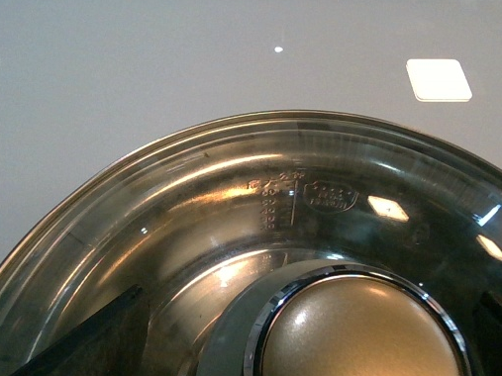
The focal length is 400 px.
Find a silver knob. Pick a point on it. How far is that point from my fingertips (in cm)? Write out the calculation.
Where the fingertips would meet: pixel (308, 301), depth ≈ 10.2 cm
Silver knob: pixel (363, 366), depth ≈ 7.5 cm
Forward = object depth - fingertip depth = 7.5 - 10.2 = -2.7 cm
Right of the fingertips ≈ 0.8 cm
Down from the fingertips ≈ 0.7 cm
Straight-line distance = √(forward² + right² + down²) = √((-2.7)² + 0.8² + 0.7²) = 2.9 cm
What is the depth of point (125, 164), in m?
0.156
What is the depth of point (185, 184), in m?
0.169
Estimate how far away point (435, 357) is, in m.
0.077
